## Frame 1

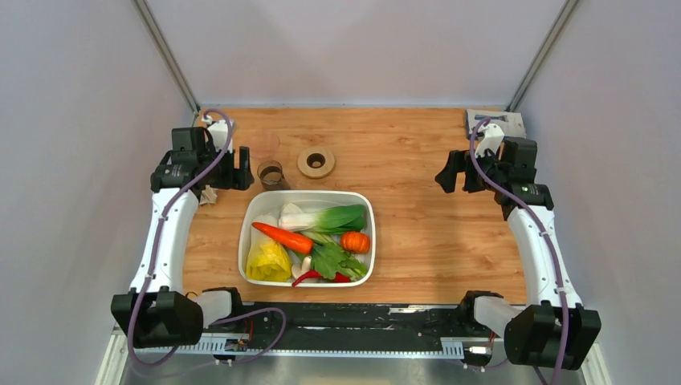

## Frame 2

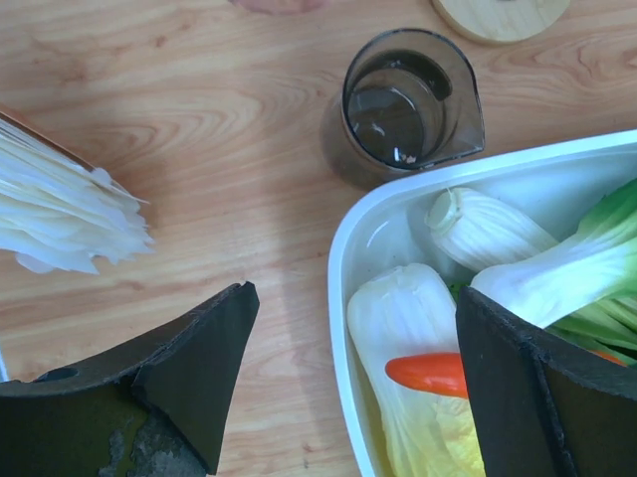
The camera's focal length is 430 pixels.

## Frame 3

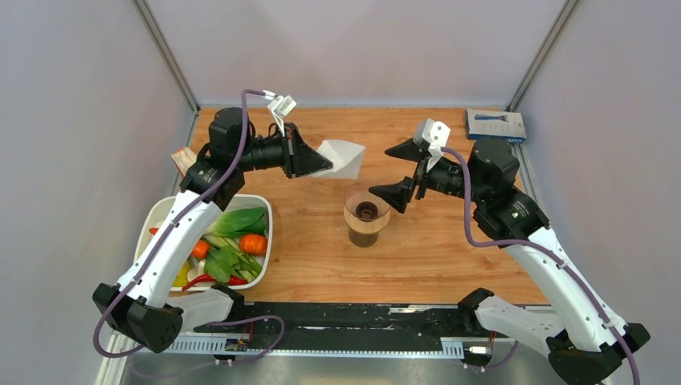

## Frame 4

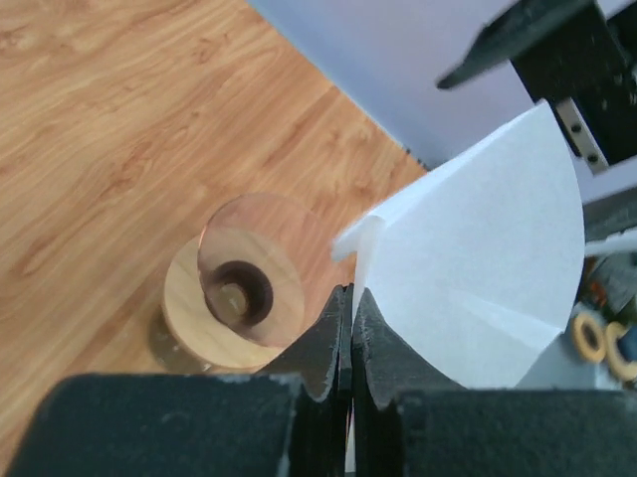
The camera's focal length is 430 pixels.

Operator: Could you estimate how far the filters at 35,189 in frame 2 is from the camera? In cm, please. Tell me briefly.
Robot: Looks like 23.4 centimetres.
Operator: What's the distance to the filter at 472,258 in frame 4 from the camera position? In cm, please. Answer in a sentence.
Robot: The filter at 472,258 in frame 4 sits about 13.6 centimetres away.
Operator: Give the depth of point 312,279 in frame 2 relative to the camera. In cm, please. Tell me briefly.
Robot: Roughly 35.5 centimetres from the viewpoint.
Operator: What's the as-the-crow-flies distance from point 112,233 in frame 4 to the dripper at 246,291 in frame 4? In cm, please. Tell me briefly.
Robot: About 18.7 centimetres, straight-line.
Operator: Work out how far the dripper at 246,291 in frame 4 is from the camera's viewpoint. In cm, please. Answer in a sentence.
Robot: Its depth is about 38.3 centimetres.
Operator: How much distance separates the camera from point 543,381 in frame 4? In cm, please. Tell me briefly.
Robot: 73.9 centimetres, roughly.
